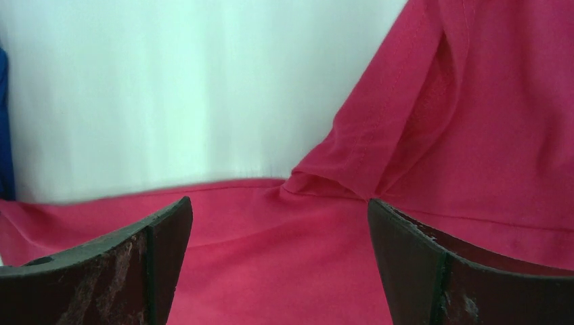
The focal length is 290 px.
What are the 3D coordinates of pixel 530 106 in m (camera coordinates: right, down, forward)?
(0.118, -0.028, 0.141)

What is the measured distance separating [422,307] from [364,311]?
101 mm

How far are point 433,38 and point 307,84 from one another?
0.075 m

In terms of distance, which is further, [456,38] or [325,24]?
[325,24]

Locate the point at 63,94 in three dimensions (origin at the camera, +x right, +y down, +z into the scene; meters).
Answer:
(-0.235, -0.073, 0.303)

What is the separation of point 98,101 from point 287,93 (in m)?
0.200

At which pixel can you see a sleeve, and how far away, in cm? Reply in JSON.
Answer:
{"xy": [406, 122], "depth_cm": 16.4}

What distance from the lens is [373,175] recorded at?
0.173 metres

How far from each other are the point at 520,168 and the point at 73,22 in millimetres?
388

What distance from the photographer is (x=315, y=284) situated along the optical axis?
193 mm

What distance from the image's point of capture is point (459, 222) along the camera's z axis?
156 millimetres

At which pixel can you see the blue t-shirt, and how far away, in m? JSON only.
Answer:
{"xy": [5, 135], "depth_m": 0.351}

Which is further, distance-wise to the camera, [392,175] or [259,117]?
[259,117]

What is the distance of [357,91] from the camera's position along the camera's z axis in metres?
0.173

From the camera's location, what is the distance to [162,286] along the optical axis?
0.111 meters

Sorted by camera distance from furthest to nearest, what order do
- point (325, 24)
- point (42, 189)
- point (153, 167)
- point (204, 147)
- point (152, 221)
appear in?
point (42, 189)
point (153, 167)
point (204, 147)
point (325, 24)
point (152, 221)

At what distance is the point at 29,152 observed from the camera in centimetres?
33.6

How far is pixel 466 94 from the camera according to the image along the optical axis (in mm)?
151

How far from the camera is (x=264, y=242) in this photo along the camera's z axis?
20.8 centimetres
